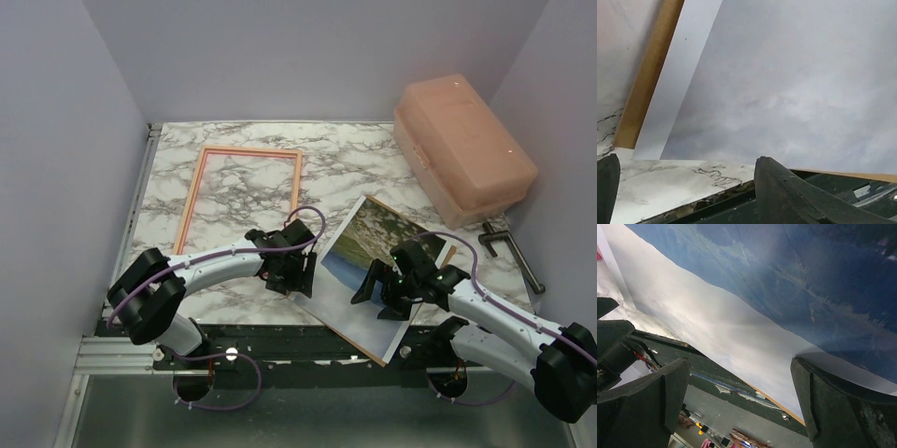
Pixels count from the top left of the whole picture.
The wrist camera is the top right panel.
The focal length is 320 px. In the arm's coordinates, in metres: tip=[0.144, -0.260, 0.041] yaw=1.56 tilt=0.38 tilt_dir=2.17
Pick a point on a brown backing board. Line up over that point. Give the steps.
Brown backing board: at (660, 49)
Going straight down, the gripper lands at: (676, 134)
Error right in the picture ≈ -0.004 m
Error up in the picture ≈ 0.047 m
Picture right, in the arm's axes = (cos(yaw), sin(yaw)) = (cos(1.56), sin(1.56)) = (0.011, 1.000)
Picture up, in the arm's axes = (-sin(yaw), cos(yaw)) = (-1.000, 0.011)
Move = error right · picture right + error up · picture up = -0.004 · (0.011, 1.000) + 0.047 · (-1.000, 0.011) = (-0.047, -0.003) m
Goal = tip + move = (0.144, -0.260) + (-0.047, -0.003) = (0.097, -0.263) m
Length of the move = √((-0.047)² + (-0.003)²) = 0.047 m
Lined up to begin with (within 0.02 m)? 0.047 ≥ 0.02, so no
